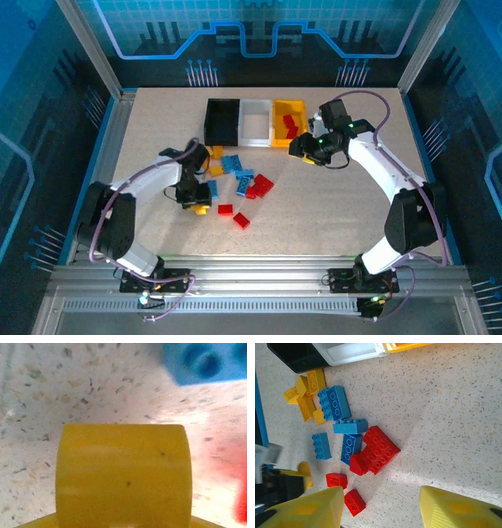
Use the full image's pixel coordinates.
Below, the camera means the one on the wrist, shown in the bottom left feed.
Operator: Compute the depth of the small yellow plastic brick at pixel (121,484) in camera coordinates. No need to be exact.
Robot: 64mm.
Operator: Compute the depth of the spot at (238,360) in camera coordinates. No need to be exact.
Robot: 81mm.
Operator: Compute the depth of the spot at (16,468) in camera coordinates. No need to be exact.
Robot: 119mm.
